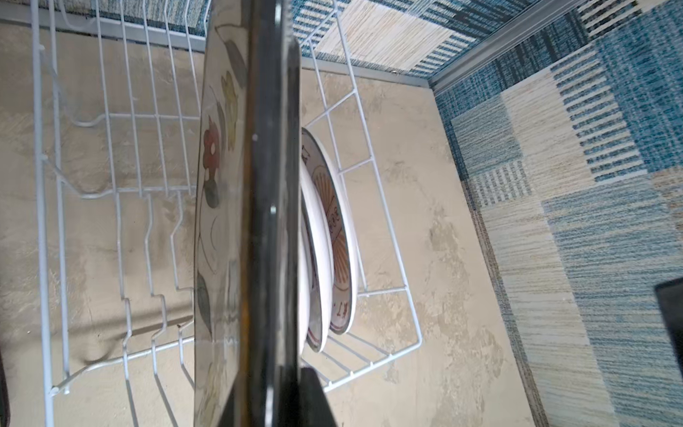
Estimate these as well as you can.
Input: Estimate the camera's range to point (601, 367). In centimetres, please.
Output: 65.8 centimetres
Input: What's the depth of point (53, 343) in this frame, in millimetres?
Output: 250 millimetres
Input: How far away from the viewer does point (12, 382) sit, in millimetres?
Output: 228 millimetres
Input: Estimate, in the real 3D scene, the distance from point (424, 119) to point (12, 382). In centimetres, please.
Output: 72.0 centimetres
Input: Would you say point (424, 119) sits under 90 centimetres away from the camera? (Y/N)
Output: Y
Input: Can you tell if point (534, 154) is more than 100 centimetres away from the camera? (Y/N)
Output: N
